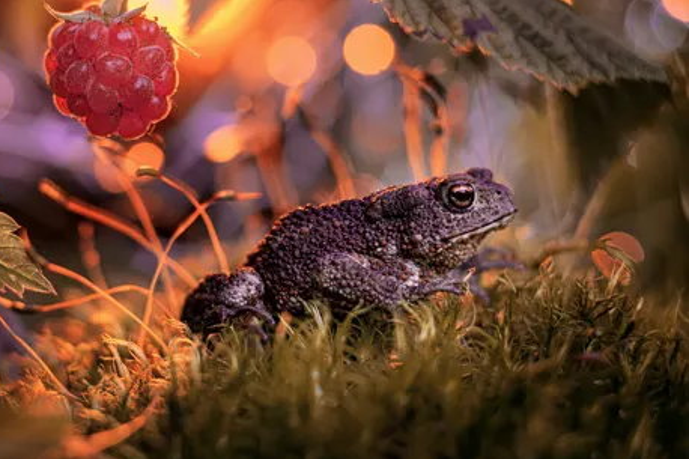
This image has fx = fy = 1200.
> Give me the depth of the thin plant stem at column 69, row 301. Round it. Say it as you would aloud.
twenty centimetres
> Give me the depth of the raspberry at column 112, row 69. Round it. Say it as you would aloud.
seventeen centimetres
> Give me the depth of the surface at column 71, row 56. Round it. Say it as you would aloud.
seventeen centimetres
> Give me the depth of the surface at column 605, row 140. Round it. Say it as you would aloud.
twenty-one centimetres
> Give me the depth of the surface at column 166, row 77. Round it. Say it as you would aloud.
seventeen centimetres
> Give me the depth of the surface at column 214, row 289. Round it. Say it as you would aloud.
eighteen centimetres
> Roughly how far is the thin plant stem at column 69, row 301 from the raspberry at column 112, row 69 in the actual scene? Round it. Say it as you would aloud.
four centimetres
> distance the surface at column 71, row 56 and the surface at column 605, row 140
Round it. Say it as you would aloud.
nine centimetres
